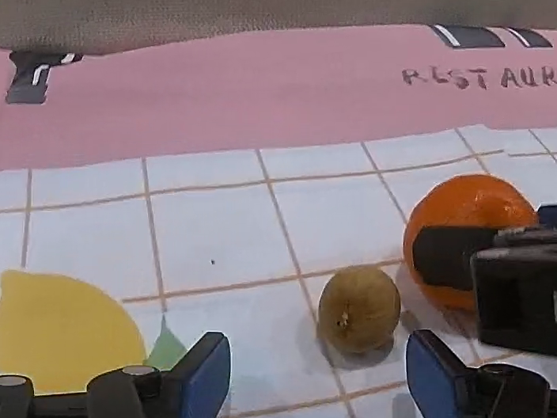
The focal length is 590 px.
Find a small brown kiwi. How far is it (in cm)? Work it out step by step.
Location: (359, 309)
Edge pixels: (359, 265), (359, 353)
Apparent span = 353 - 265 = 88 px
Physical span ~ 2.8 cm
Distance = focal length * physical span / apparent span = 590 * 2.8 / 88 = 18.8 cm
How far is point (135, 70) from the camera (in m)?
0.282
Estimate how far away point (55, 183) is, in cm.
22.3
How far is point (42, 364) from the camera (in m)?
0.167
